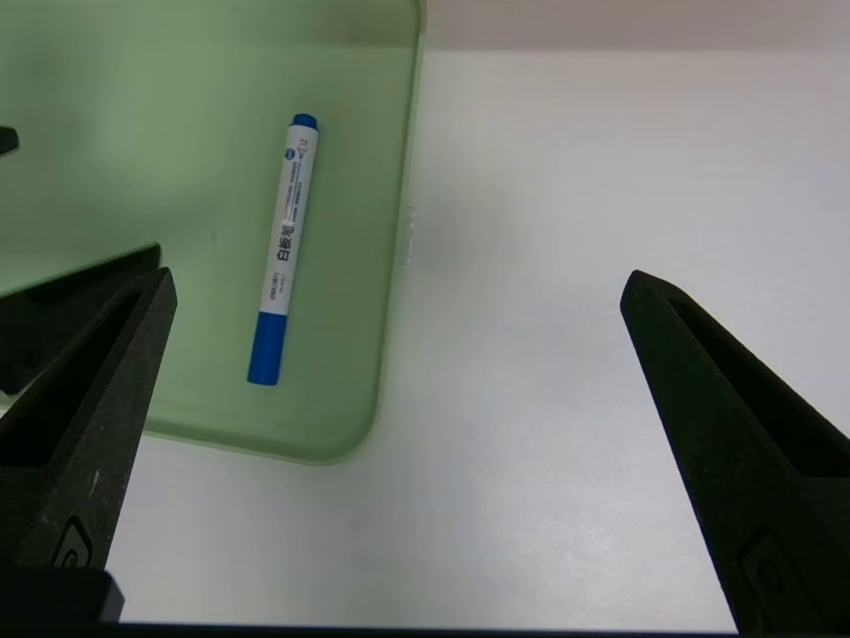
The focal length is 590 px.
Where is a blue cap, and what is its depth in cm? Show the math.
Location: (268, 348)
Opposite edges: (261, 384), (273, 314)
Apparent span = sqrt((273 - 261)^2 + (384 - 314)^2) = 71 px
Physical span ≈ 3.7 cm
Depth = focal length * physical span / apparent span = 590 * 3.7 / 71 = 30.7 cm
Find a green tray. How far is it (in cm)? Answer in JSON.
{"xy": [80, 67], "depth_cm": 35.9}
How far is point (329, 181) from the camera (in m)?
0.320
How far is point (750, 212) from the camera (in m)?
0.275
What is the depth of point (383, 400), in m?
0.309
